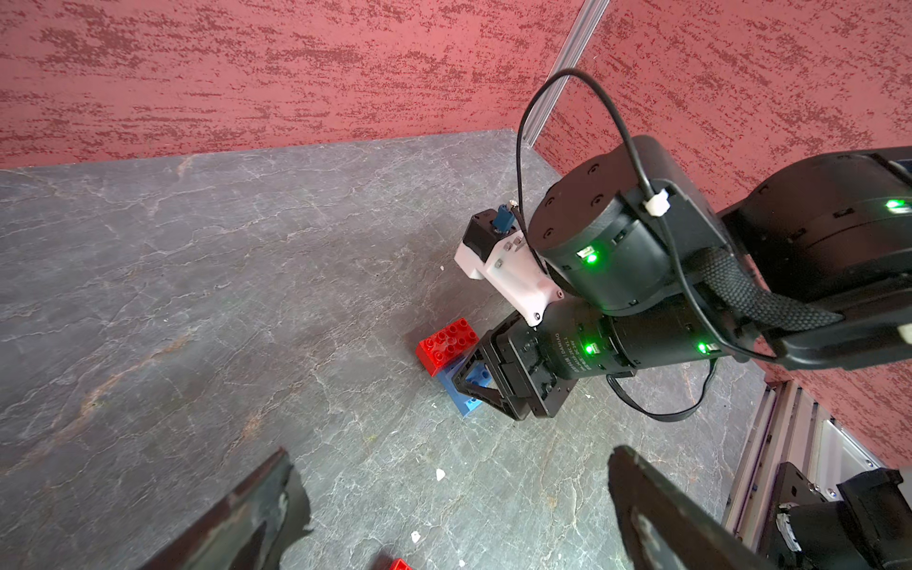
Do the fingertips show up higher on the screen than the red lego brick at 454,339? no
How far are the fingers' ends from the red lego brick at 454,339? 0.247 m
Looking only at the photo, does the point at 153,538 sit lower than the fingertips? yes
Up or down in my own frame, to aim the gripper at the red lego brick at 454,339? down
